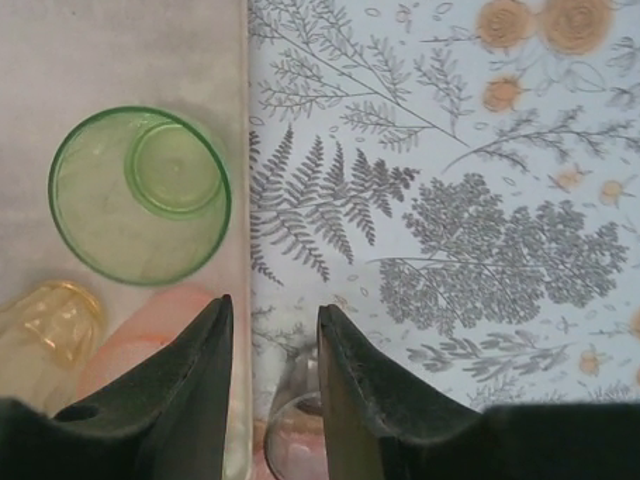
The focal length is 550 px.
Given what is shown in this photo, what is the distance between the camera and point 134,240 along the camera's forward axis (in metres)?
0.342

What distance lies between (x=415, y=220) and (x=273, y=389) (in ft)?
0.492

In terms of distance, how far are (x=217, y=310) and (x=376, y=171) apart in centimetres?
22.6

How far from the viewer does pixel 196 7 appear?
1.003 ft

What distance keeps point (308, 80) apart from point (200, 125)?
0.226 feet

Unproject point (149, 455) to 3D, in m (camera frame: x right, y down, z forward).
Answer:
(-0.018, 0.022, 0.056)

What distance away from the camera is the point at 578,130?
33.8 centimetres

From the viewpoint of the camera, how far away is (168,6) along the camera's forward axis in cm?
30.5

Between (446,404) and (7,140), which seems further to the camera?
(7,140)

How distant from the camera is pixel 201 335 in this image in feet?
0.371

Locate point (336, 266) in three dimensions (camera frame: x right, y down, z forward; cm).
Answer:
(1.0, 1.7, 35.7)

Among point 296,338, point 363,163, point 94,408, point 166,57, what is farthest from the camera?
point 296,338

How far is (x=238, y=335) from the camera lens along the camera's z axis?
36.3 cm

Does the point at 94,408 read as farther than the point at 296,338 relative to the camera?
No

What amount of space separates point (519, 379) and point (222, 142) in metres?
0.254

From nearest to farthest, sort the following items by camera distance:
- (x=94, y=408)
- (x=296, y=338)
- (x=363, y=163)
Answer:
(x=94, y=408) → (x=363, y=163) → (x=296, y=338)

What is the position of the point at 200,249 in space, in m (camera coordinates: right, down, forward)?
(-0.056, 0.005, 0.254)

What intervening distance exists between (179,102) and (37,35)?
89 mm

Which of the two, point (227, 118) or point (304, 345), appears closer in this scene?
point (227, 118)

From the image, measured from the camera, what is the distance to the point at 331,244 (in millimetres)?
352

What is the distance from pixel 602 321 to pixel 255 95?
0.269 metres

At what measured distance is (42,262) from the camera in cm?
34.4

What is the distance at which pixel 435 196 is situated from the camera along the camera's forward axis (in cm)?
34.6
